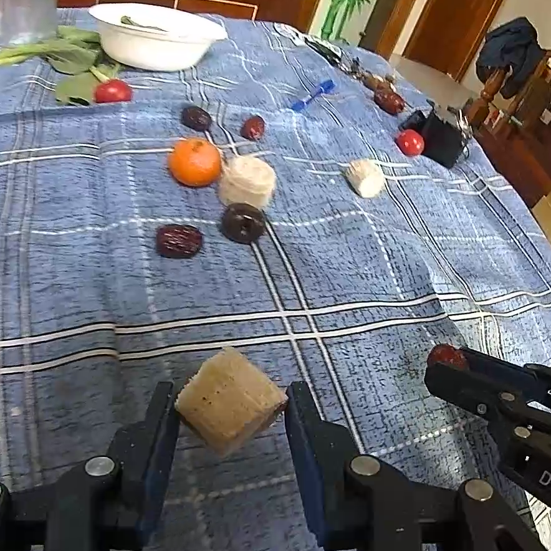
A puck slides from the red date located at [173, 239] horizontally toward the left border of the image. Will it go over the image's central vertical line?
No
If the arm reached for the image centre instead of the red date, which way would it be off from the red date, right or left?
Right
